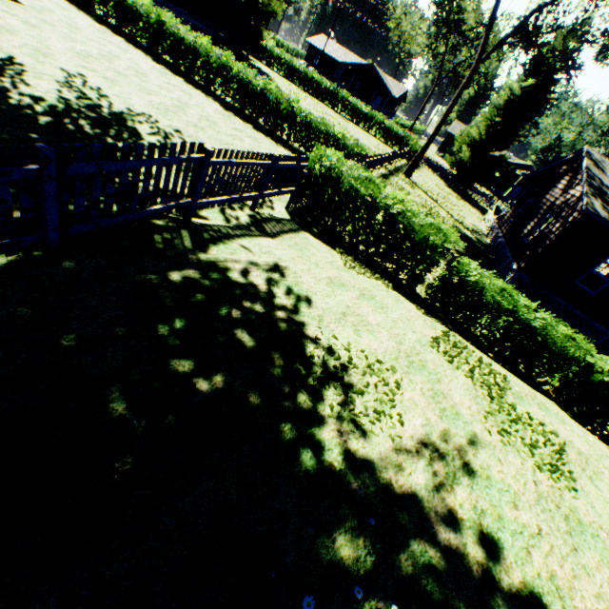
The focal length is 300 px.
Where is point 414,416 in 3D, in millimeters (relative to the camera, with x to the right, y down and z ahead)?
(1399, 1424, 3877)

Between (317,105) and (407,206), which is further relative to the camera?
(317,105)

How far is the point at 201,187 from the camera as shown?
5.36 metres

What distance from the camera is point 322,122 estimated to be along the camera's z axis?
15.6m

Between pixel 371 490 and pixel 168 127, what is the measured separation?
12.3 meters

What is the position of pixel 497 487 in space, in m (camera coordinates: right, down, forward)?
(2.18, 2.07, 3.45)

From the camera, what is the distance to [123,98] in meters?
10.6

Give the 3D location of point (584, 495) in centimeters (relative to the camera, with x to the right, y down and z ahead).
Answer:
(375, 255, 407)

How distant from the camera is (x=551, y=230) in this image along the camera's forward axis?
14.4 metres

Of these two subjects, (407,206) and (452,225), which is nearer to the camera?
(407,206)

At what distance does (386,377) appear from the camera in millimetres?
4305

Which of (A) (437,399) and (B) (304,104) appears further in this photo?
(B) (304,104)

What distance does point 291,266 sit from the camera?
5.92 meters

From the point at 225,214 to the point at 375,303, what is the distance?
4045 millimetres

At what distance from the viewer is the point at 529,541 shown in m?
3.02

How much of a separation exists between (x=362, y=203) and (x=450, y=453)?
7264 millimetres

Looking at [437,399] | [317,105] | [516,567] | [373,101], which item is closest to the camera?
[516,567]

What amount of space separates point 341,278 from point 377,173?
17322 millimetres

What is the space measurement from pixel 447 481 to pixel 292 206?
8.93 meters

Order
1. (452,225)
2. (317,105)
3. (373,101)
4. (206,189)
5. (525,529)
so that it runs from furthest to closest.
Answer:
(373,101) > (317,105) > (452,225) > (206,189) > (525,529)

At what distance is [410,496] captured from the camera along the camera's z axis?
113 inches

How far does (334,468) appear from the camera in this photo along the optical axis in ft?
9.14

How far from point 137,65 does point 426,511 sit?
1934cm
